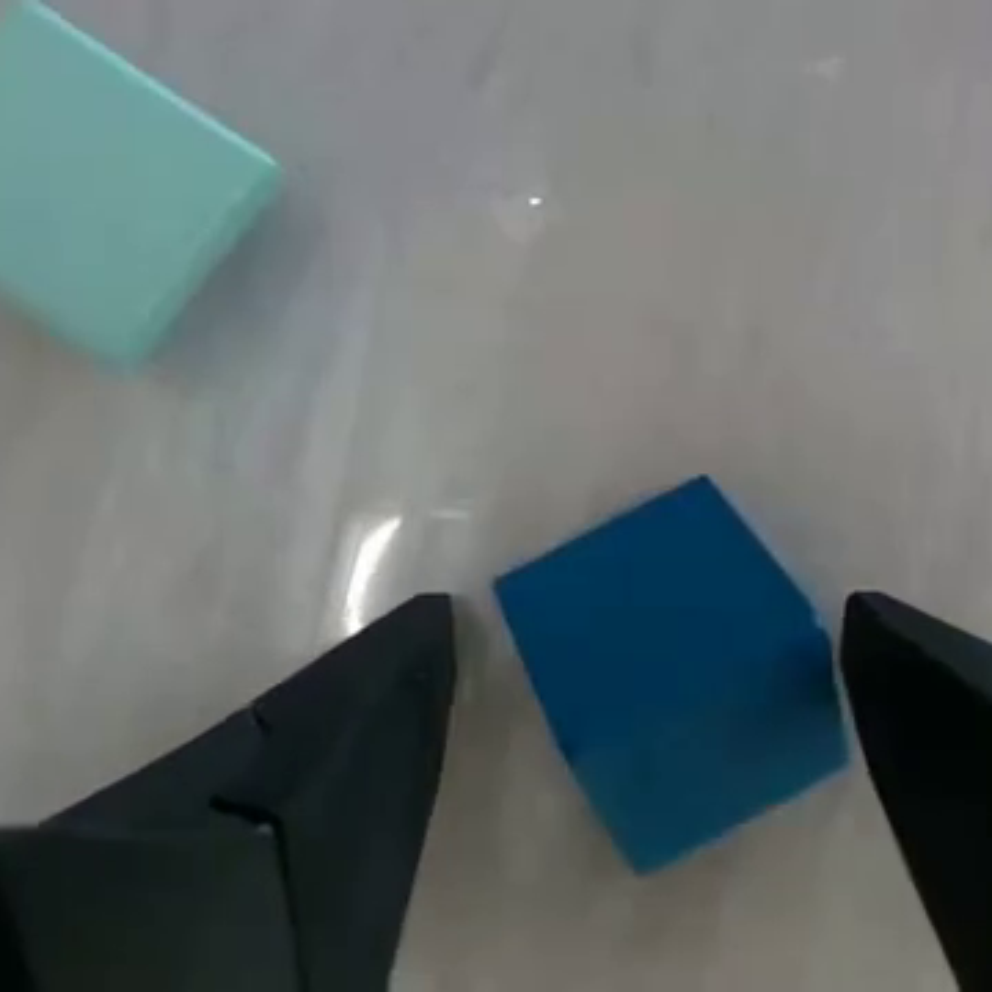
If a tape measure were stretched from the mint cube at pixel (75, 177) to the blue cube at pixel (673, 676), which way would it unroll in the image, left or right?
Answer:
Right.
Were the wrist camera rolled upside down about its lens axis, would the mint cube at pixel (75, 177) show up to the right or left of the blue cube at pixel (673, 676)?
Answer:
Right.
